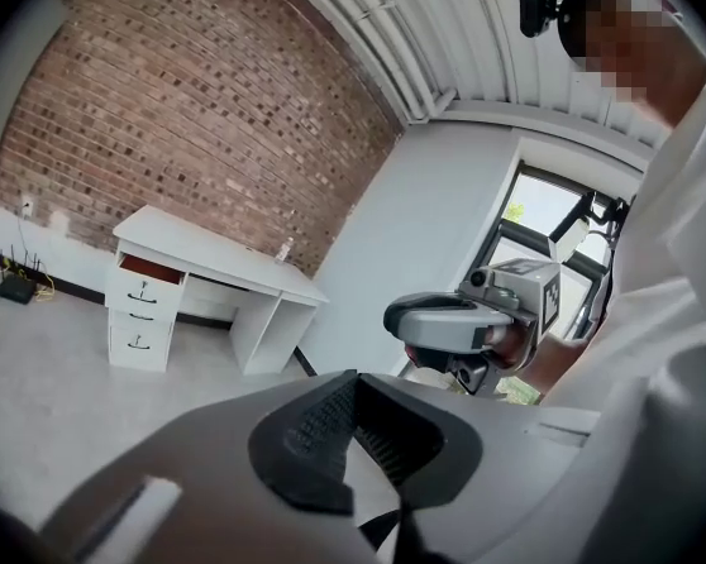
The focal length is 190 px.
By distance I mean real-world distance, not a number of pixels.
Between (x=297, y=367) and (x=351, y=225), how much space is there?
4.650 ft

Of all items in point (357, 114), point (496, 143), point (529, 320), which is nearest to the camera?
point (529, 320)

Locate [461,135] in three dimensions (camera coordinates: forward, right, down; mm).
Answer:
(1314, 955, -1305)

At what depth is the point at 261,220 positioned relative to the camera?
51.82 inches

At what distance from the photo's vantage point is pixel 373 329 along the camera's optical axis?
139.3 cm

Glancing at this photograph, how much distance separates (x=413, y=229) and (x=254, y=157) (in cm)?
124.0

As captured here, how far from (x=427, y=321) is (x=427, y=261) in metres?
1.249

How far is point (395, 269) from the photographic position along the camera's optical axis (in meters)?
1.406

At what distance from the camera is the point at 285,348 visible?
139.5 centimetres

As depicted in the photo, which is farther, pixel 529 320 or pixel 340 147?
pixel 340 147

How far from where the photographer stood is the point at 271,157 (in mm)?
1137

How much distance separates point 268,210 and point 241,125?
2.018ft

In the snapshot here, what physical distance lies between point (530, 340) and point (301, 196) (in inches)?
62.80

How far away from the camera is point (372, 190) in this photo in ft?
5.741

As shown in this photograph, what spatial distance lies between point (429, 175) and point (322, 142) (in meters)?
0.915

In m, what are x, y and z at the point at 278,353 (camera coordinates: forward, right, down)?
(1.379, -0.573, 0.553)

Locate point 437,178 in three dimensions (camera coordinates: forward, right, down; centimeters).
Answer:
(136.8, 68.0, -84.1)

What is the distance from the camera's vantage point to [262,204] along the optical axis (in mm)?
1266

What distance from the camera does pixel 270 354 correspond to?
1.348 metres

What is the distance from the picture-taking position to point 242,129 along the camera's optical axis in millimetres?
926

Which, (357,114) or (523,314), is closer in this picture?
(523,314)

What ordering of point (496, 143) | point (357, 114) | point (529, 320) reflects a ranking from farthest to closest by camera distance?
point (357, 114) → point (496, 143) → point (529, 320)
